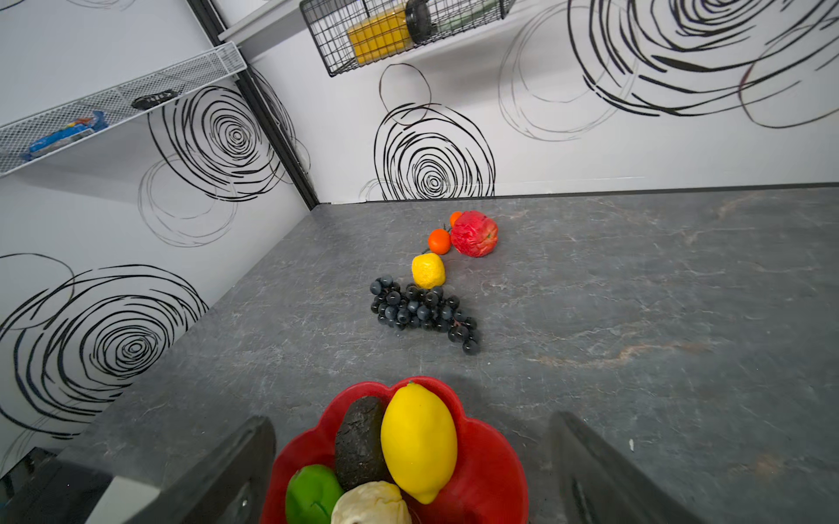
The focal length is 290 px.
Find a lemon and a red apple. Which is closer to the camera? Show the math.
Lemon: at (417, 424), depth ≈ 25.8 cm
Red apple: at (476, 228), depth ≈ 45.9 cm
Comparison: 25.8 < 45.9
Answer: lemon
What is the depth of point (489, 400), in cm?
32.7
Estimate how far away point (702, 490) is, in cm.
22.8
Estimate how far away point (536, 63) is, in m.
0.482
